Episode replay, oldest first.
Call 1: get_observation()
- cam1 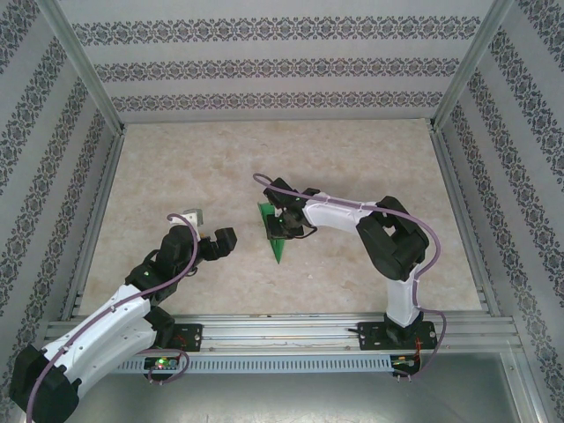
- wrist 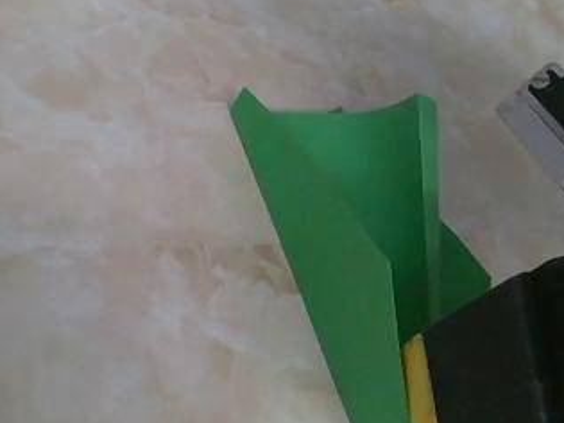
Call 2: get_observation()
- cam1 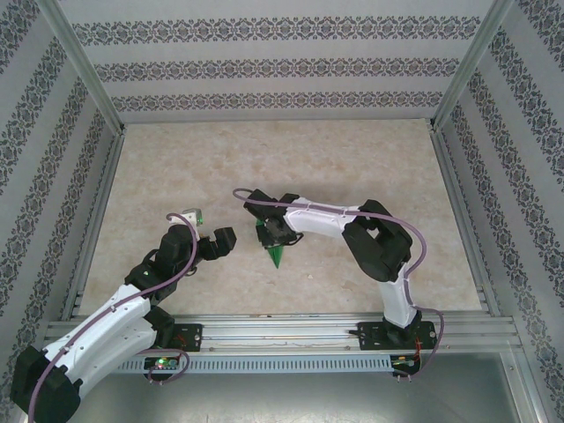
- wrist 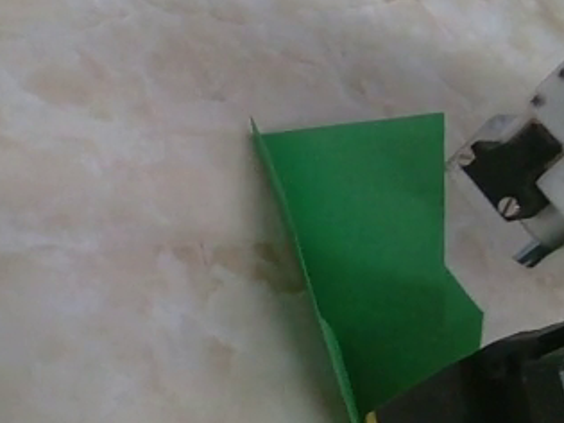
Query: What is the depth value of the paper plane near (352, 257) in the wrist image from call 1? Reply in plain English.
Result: That's 255 millimeters.
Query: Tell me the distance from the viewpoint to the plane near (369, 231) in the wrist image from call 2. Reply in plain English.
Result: About 267 millimeters from the camera.
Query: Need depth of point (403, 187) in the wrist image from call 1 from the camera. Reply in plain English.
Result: Roughly 309 millimeters.
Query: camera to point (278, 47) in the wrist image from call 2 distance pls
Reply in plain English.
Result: The camera is 332 millimeters from point (278, 47) in the wrist image from call 2.
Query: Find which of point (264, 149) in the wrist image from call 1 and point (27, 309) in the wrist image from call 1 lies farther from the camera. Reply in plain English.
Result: It's point (264, 149) in the wrist image from call 1.
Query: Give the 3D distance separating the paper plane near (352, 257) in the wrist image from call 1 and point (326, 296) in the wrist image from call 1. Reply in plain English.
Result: ~21 millimeters
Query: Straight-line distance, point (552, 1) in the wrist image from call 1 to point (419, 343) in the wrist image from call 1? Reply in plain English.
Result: I'd say 371 millimeters.
